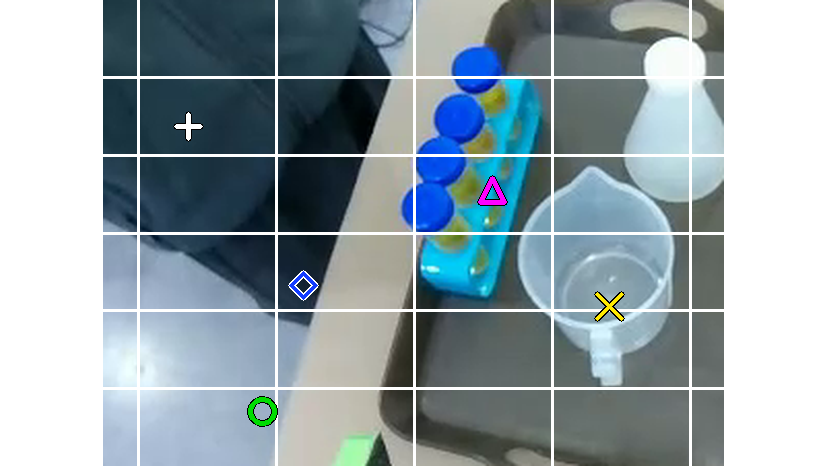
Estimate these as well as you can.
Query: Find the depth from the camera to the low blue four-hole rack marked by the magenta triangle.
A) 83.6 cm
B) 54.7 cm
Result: B
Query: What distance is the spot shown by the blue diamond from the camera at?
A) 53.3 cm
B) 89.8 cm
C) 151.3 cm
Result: B
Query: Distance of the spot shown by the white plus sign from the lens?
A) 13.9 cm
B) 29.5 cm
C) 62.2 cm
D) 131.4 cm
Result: C
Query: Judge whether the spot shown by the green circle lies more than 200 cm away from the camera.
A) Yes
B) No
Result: B
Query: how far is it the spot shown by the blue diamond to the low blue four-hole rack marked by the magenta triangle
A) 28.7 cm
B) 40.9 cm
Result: B
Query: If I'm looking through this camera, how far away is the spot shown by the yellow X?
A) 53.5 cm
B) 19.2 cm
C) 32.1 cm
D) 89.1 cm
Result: A
